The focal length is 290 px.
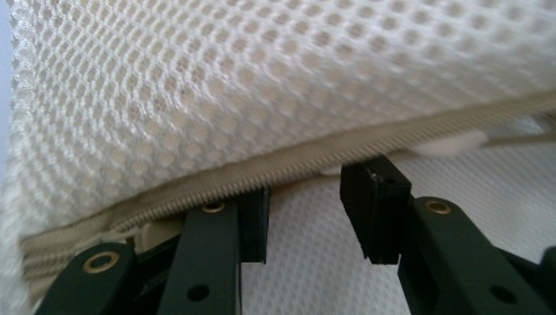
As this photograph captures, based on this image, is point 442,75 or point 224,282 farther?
point 442,75

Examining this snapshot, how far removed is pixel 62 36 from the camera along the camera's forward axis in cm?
9.6

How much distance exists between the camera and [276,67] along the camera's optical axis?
0.075 meters

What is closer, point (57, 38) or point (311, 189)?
point (57, 38)

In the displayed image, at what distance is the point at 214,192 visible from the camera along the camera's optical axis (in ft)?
0.248

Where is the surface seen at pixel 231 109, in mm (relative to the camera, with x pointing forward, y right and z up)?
(73, -12, 12)

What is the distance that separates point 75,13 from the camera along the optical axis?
3.83 inches

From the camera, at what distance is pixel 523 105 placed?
0.229ft

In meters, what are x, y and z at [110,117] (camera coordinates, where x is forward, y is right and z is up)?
(0.081, -0.048, 0.012)

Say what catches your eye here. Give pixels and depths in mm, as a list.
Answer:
- cream zipper (295, 163): 75 mm

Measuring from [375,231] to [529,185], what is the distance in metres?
0.155

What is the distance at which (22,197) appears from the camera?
0.082 m

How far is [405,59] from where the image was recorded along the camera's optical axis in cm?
8.1

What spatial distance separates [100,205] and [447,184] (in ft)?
0.572

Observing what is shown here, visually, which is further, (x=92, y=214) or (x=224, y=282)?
(x=92, y=214)

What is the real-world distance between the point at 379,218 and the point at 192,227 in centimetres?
5.0

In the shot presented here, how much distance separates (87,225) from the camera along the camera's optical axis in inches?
3.19

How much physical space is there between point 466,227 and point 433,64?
0.045m
